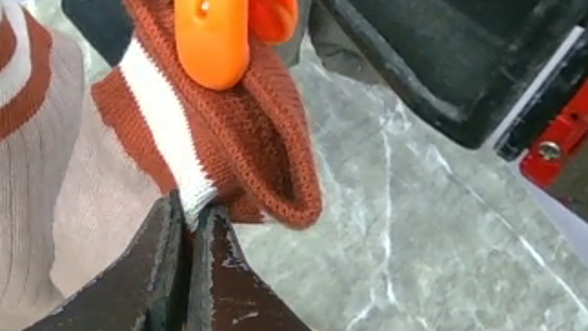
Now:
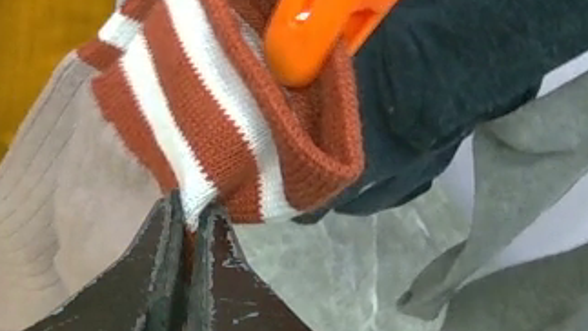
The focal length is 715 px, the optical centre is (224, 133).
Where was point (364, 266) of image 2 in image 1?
[376, 210]
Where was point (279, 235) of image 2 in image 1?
hidden
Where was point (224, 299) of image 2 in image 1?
on the gripper
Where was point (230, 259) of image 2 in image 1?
on the gripper
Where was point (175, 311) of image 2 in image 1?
on the gripper
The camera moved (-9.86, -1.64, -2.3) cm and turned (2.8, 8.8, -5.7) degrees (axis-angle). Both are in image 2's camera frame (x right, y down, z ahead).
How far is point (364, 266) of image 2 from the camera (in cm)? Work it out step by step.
Same point in image 1: (376, 210)
Lens distortion: small
Without the rotation = (376, 210) rotated by (-2.8, -8.8, 5.7) degrees = (255, 253)
Disparity in x = 255 - 364 = -109 px
Pixels from centre = 255 - 224 = 31 px
Depth = (focal length * move right - pixels from centre * move ahead) / disparity = (715 * (-9.86) - 31 * (-2.3)) / (-109) = (-7049.9 - (-71.3)) / (-109) = -6978.6 / (-109) = 64.0 cm
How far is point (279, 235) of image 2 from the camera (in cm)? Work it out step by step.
Same point in image 1: hidden, so can't triangulate
Depth by eye ~ 62.2 cm
